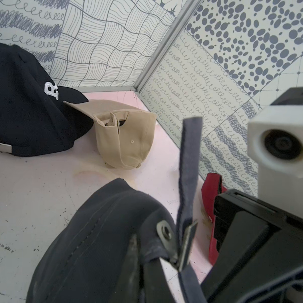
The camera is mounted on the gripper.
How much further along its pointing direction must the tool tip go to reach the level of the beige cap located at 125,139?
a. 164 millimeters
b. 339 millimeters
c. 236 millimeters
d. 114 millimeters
b. 339 millimeters
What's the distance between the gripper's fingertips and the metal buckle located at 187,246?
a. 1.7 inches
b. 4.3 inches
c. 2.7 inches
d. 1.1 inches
d. 1.1 inches
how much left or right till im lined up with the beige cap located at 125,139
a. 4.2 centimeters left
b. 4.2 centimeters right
a. 4.2 centimeters left
